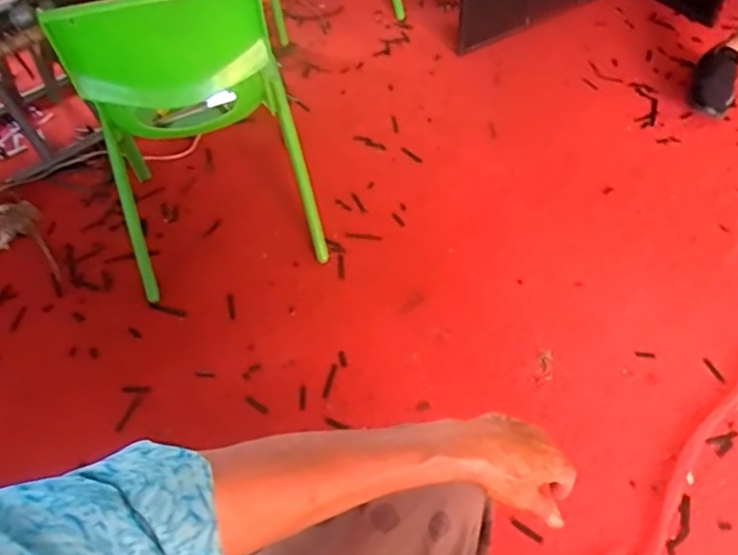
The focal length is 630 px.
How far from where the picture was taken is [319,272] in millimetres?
1185

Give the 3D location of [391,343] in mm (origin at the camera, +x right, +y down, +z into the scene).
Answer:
(39, 113, 1085)

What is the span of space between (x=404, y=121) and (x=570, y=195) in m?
0.41

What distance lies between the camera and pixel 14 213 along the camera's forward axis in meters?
1.33

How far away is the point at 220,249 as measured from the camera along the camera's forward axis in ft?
4.04

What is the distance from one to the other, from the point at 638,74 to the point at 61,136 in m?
1.47

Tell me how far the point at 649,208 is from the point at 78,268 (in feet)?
3.81

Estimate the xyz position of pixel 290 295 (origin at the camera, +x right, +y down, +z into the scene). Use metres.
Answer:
(-0.142, 0.032, 1.152)

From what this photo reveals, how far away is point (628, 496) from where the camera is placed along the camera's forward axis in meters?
0.90

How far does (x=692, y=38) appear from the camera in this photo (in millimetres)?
1622

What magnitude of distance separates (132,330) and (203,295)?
0.14m

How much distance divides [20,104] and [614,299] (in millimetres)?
1516

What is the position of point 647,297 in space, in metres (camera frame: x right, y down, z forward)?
(0.496, 0.036, 1.127)

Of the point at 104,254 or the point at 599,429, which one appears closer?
the point at 599,429

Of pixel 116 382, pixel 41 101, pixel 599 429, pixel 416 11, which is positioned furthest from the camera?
pixel 416 11

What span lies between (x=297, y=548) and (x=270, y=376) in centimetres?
62.5

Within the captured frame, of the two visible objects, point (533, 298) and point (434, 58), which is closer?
point (533, 298)

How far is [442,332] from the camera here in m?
1.10

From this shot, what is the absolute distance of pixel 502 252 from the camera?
46.64 inches

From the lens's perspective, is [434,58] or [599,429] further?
[434,58]

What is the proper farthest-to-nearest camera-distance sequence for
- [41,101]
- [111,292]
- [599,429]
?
[41,101], [111,292], [599,429]

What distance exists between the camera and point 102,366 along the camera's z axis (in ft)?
3.74

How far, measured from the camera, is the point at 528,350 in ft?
3.52
